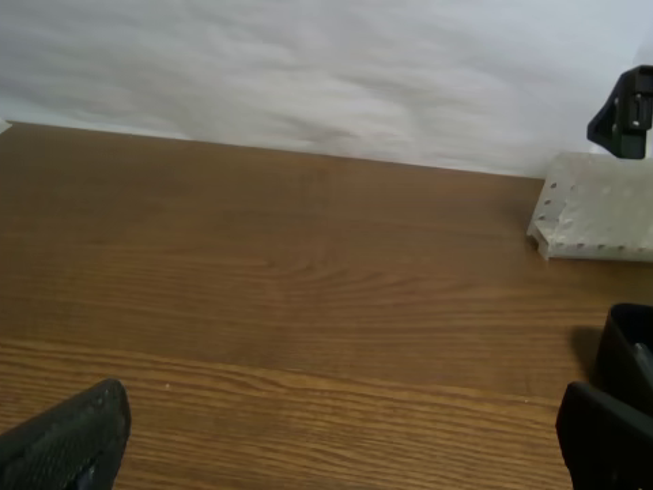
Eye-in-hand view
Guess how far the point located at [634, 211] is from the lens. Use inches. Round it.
16
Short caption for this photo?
Mostly bare brown tabletop
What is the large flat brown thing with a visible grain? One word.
Table
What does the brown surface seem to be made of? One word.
Wood
